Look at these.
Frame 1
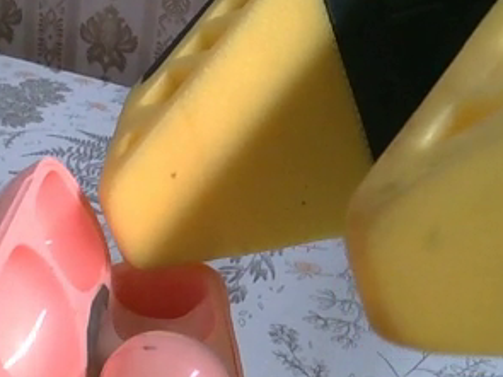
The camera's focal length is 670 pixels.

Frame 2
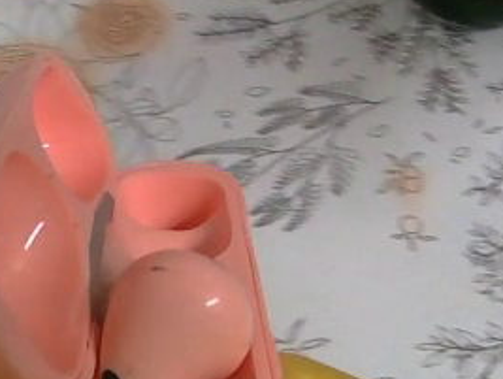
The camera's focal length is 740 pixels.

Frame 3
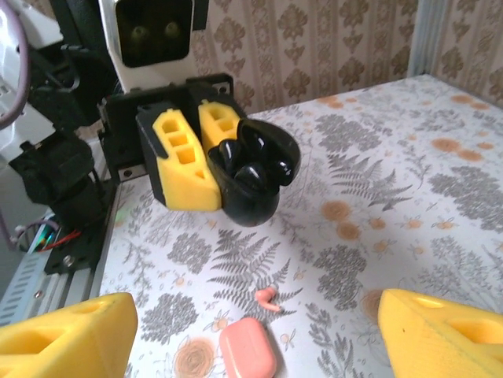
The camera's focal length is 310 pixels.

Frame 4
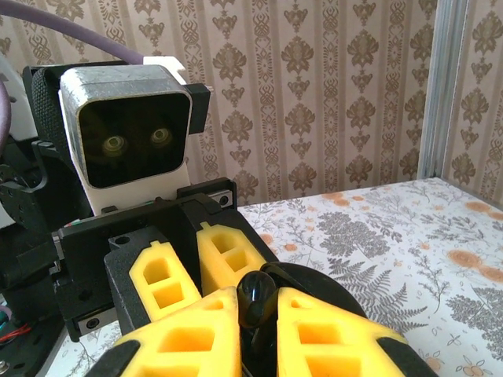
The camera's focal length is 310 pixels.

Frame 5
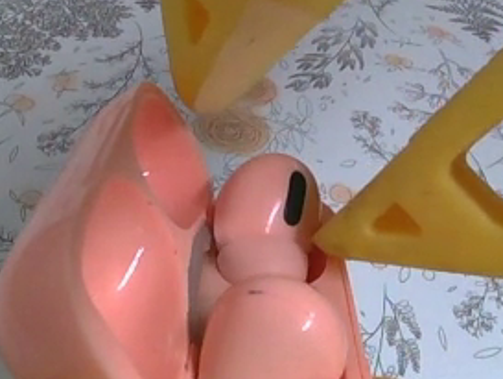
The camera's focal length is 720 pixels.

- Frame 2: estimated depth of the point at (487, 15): 0.24 metres.
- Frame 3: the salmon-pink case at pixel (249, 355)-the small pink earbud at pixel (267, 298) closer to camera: The salmon-pink case.
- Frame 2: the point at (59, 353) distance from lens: 0.07 metres.
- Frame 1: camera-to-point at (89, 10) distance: 0.71 metres.
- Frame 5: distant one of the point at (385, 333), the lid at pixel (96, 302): The point at (385, 333).
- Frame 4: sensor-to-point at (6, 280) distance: 0.34 metres.
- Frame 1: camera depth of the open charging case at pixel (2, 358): 0.06 metres.
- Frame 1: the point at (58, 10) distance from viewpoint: 0.72 metres.
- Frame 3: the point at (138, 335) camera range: 0.32 metres.
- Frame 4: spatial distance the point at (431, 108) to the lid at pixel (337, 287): 0.75 metres.
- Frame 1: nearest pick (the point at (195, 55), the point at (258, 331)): The point at (195, 55).
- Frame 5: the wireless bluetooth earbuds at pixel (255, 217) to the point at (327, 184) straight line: 0.26 metres.
